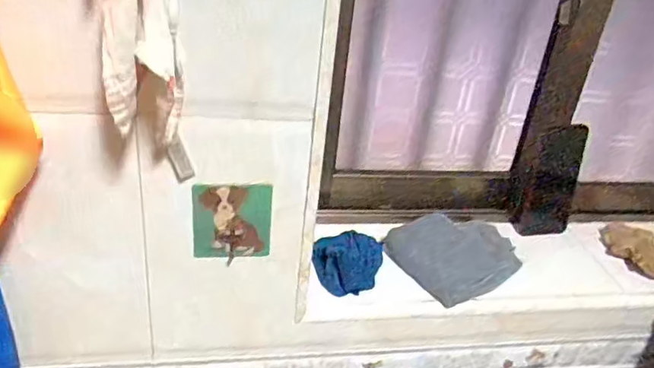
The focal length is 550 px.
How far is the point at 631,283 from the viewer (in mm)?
746

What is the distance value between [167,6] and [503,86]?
0.54 m

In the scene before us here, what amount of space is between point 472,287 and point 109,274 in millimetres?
422

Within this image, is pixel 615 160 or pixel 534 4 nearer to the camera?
pixel 534 4

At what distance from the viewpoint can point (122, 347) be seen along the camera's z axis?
2.001 ft

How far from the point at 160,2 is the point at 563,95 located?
0.57 metres

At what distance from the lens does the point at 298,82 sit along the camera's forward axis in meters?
0.49

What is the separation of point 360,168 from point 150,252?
0.38 metres

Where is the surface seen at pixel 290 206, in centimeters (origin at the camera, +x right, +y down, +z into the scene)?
(-3.7, 2.2, 54.8)

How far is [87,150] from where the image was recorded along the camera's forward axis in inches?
19.15

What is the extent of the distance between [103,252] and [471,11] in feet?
1.79

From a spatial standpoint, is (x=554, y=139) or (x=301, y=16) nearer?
(x=301, y=16)

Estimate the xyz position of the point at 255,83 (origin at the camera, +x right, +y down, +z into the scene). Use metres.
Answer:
(-0.064, -0.089, 0.486)

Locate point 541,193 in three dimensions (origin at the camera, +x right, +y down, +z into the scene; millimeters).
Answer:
(318, 14, 813)

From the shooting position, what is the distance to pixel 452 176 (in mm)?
854

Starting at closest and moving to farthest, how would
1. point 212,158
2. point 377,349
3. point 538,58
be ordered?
point 212,158, point 377,349, point 538,58

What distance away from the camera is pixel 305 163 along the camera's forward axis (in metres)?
0.53

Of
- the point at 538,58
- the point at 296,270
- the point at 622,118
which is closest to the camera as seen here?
the point at 296,270

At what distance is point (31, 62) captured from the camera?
1.436ft

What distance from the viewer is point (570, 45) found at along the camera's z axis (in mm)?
719

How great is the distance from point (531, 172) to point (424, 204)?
0.537ft

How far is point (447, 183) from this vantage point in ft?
2.81

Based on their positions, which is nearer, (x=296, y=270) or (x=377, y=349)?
(x=296, y=270)
